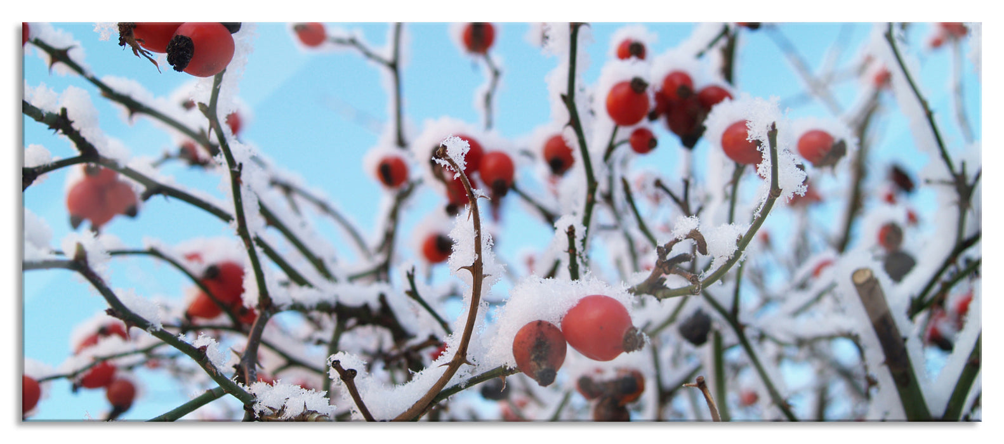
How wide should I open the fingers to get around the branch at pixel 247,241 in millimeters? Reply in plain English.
It measures about 4 millimeters.
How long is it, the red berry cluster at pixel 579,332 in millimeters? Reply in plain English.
28 millimeters or so.
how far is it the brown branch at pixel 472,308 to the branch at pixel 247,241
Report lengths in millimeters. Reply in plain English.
Just about 95 millimeters.
